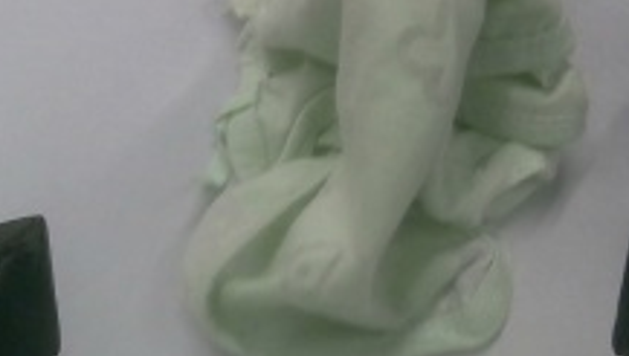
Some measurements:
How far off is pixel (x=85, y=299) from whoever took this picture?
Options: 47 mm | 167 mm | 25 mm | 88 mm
167 mm
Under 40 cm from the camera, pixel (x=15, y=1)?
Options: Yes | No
Yes
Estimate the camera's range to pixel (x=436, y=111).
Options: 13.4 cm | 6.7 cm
13.4 cm
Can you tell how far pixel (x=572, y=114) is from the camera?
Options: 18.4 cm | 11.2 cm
18.4 cm
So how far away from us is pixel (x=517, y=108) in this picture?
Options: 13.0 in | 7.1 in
7.1 in
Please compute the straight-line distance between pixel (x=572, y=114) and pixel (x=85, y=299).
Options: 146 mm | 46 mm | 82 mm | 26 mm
146 mm
